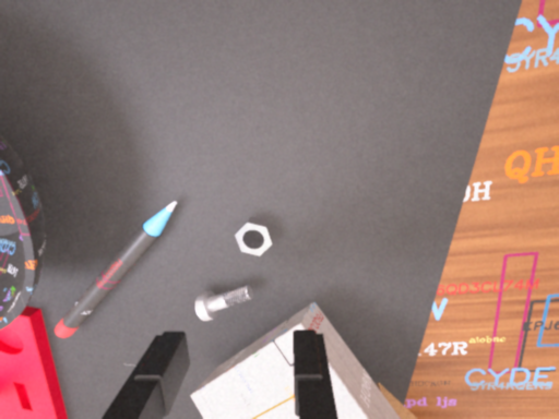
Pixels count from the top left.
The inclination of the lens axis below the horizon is 68°.
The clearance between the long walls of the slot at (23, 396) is 0.9 centimetres.
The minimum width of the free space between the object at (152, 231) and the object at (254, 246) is 3.3 centimetres.
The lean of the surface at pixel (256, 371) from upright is 67°.
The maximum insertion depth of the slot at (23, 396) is 0.5 centimetres.
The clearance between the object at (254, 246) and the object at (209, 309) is 2.1 centimetres.
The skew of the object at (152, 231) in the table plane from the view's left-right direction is 46°.
